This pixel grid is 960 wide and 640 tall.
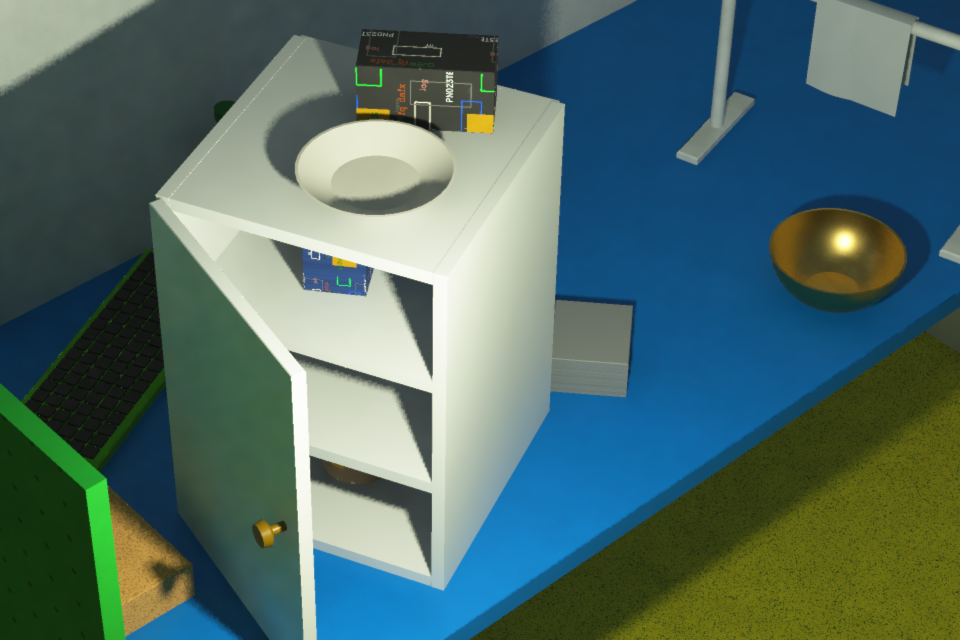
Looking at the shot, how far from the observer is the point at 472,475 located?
2.413 metres

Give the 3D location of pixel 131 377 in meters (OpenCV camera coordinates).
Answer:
(-0.393, 0.065, 2.646)

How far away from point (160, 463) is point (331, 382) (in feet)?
0.803

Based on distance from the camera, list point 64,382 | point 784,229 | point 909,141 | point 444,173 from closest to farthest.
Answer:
point 444,173
point 64,382
point 784,229
point 909,141

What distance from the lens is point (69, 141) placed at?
8.728 ft

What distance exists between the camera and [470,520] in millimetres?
2452

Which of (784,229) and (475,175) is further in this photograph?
(784,229)

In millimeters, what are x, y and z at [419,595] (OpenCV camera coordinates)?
(-62, 284, 2423)

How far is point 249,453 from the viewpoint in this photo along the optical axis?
2.222 m

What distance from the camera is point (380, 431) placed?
94.13 inches

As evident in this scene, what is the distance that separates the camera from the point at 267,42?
9.200ft

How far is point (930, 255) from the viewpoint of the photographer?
2.862 meters

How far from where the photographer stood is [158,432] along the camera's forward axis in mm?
2600

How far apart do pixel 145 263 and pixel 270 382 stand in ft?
2.418

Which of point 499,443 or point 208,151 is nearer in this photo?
point 208,151

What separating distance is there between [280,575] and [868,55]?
1.038m

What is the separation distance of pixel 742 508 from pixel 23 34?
4.756 feet

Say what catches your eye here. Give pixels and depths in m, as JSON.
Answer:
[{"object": "box", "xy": [591, 348], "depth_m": 2.643}]
